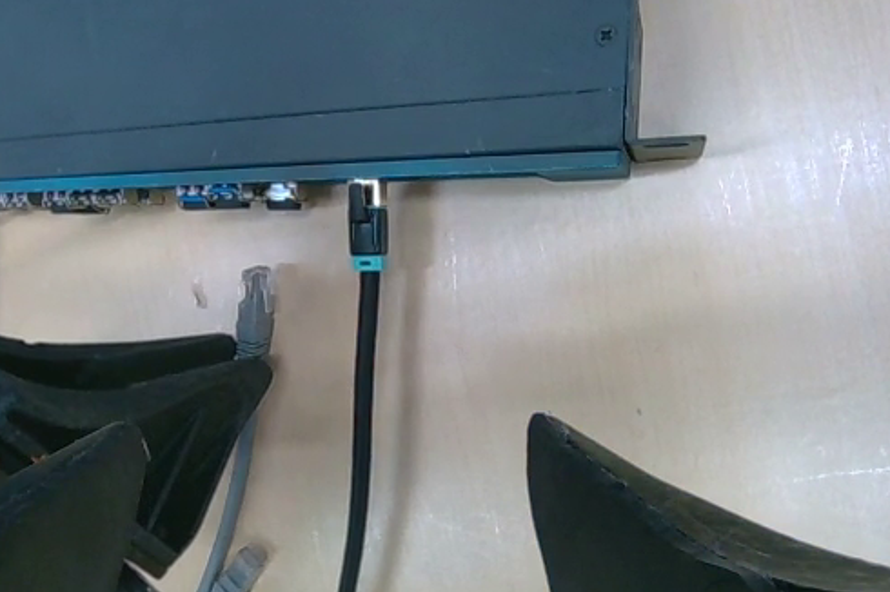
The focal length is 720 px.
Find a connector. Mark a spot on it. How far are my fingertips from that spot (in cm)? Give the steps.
Where the fingertips would meet: pixel (332, 436), depth ≈ 14.9 cm
Connector: pixel (367, 193), depth ≈ 23.3 cm
Forward = object depth - fingertip depth = 23.3 - 14.9 = 8.4 cm
Right of the fingertips ≈ 0.8 cm
Down from the fingertips ≈ -6.8 cm
Straight-line distance = sqrt(forward^2 + right^2 + down^2) = sqrt(8.4^2 + 0.8^2 + (-6.8)^2) = 10.8 cm
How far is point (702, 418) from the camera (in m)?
0.230
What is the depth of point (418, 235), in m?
0.263
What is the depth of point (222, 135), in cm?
24.4
